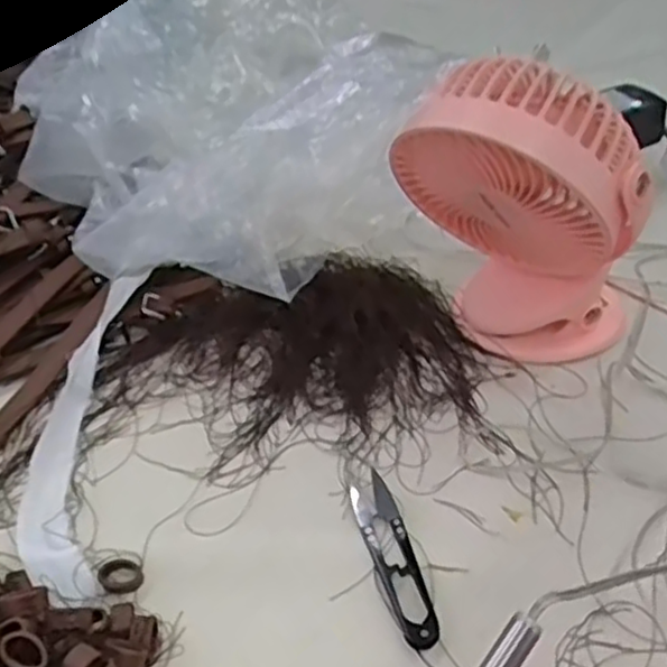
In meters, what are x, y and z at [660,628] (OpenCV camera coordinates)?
(0.159, 0.143, 0.370)

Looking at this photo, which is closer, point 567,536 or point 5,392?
point 567,536

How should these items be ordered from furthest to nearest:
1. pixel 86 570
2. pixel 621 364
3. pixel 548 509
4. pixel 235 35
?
1. pixel 235 35
2. pixel 621 364
3. pixel 548 509
4. pixel 86 570

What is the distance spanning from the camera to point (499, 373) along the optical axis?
0.480 metres

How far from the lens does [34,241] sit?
523mm

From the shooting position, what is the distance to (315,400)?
479 mm

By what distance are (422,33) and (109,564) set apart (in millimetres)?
787

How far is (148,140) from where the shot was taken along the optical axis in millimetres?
442

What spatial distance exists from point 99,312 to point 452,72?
0.859 ft

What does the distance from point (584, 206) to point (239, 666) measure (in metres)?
0.279

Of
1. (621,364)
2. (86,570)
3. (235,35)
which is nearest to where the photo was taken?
(86,570)

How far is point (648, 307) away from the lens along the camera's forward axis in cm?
52.9

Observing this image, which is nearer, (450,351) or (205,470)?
(205,470)

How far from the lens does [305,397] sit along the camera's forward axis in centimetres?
48.1

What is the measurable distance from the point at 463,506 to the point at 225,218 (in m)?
0.213

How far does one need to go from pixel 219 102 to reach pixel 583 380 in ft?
0.976

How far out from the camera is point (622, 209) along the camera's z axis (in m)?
0.395

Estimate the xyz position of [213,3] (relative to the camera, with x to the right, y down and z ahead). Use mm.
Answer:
(-83, -228, 539)

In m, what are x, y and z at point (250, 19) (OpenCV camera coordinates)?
(-0.058, -0.219, 0.544)

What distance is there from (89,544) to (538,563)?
0.234m

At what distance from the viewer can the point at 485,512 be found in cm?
42.3

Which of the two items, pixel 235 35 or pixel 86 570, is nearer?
pixel 86 570

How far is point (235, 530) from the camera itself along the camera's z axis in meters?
0.414
